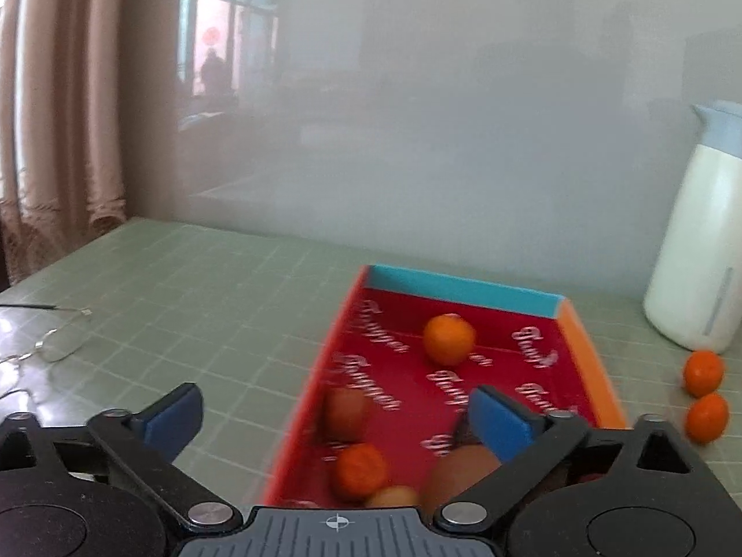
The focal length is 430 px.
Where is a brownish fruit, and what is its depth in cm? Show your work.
Location: (345, 408)
Endpoints: (342, 441), (350, 388)
Apparent size = √((350 - 342)² + (441 - 388)²) = 54 px
True size ≈ 3.0 cm
Distance = focal length · true size / apparent size = 430 · 3.0 / 54 = 23.9 cm
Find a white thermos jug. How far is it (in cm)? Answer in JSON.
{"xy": [706, 272], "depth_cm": 31.7}
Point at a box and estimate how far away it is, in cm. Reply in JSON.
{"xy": [535, 353], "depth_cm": 33.5}
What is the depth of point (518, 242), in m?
0.492
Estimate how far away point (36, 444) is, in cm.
7.1
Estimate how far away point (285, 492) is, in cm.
17.1
